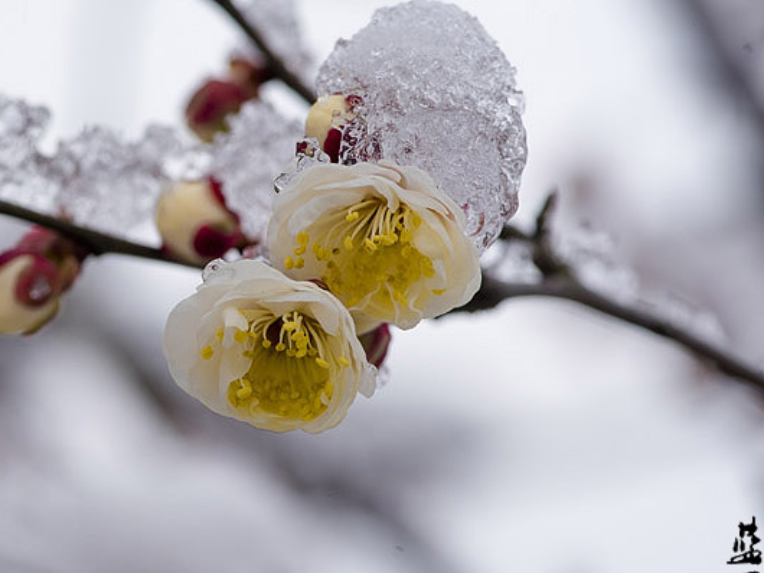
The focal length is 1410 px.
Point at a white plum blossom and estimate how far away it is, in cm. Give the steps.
Position in the image: (375, 241)
Edges: (276, 201), (479, 282)
Apparent size = √((479 − 276)² + (282 − 201)²) = 219 px
Real size ≈ 2.5 cm
Distance = focal length × real size / apparent size = 1410 × 2.5 / 219 = 16.1 cm
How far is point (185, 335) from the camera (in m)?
0.167
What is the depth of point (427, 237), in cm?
15.8
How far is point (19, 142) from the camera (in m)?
0.188
